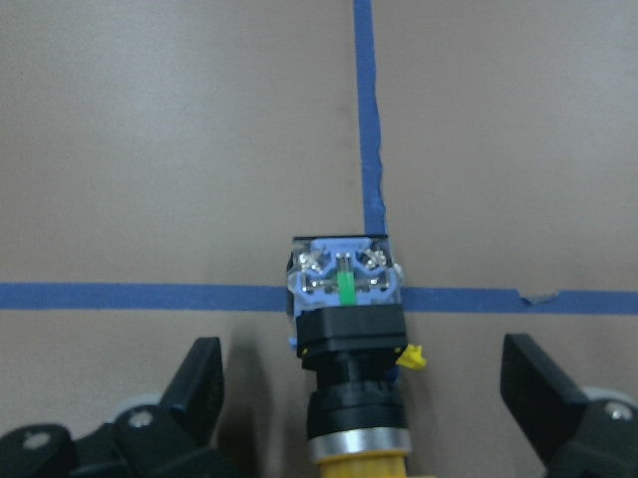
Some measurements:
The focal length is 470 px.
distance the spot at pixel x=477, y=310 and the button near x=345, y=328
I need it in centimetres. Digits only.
6.3

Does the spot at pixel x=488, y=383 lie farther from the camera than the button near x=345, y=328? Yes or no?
yes

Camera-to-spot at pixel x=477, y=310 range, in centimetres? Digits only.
17.6

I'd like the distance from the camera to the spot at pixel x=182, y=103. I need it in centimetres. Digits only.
20.9

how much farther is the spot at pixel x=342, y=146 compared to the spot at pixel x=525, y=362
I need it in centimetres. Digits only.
7.8

